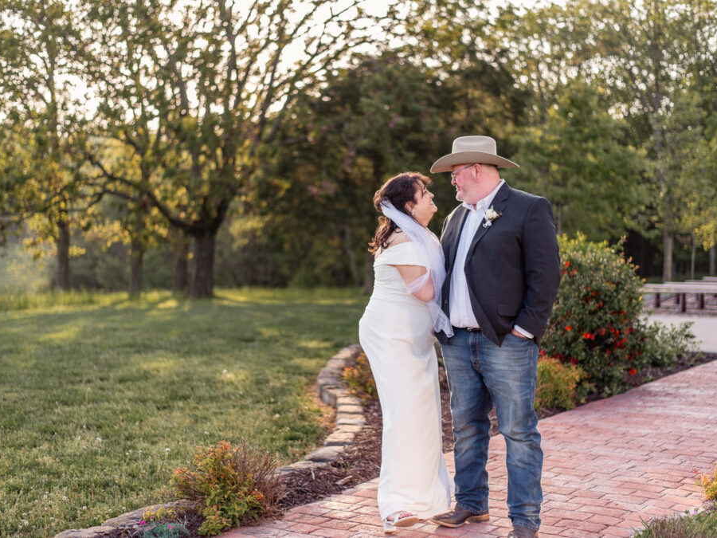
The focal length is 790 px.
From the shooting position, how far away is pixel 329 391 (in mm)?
8431

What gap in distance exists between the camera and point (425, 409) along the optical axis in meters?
4.54

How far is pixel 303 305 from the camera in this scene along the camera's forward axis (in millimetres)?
21944

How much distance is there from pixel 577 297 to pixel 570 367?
2.57 feet

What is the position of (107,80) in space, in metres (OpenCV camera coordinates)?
(-6.59, -4.95, 20.71)

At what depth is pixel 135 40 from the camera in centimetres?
2012

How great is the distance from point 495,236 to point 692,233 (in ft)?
99.6

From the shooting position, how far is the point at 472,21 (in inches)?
889

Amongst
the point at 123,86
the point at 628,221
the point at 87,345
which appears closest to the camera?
the point at 87,345

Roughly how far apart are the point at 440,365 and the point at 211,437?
4.17 m

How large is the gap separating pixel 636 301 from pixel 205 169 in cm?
1598

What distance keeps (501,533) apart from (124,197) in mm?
19681

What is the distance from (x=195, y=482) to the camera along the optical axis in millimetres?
4754

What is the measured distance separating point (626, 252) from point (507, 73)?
1717 cm

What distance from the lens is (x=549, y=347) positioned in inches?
334

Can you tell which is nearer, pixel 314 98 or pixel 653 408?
pixel 653 408

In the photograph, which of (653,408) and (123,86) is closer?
(653,408)

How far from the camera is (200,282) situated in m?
24.2

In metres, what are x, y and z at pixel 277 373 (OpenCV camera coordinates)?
(-1.00, 1.29, 9.78)

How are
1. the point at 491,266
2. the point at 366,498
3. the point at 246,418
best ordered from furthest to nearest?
the point at 246,418 → the point at 366,498 → the point at 491,266

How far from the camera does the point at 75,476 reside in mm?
5559

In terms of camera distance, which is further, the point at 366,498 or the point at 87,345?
the point at 87,345

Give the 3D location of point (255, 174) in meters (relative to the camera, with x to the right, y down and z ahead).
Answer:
(-2.96, -2.70, 22.62)
